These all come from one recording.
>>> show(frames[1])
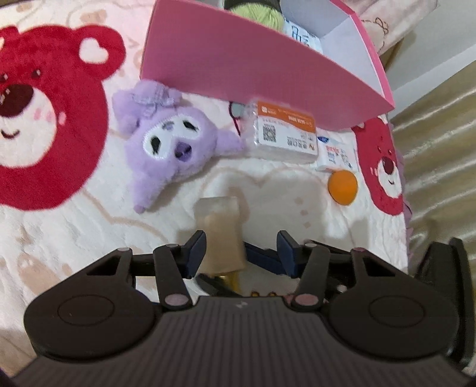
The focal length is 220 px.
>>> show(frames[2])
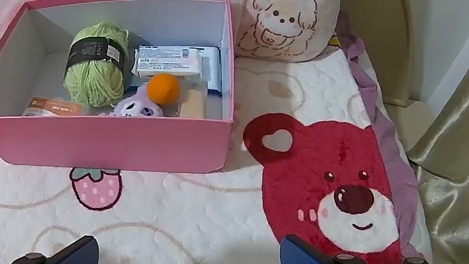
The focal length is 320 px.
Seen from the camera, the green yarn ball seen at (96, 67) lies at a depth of 34.8 centimeters.
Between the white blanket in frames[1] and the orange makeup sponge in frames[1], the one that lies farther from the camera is the orange makeup sponge.
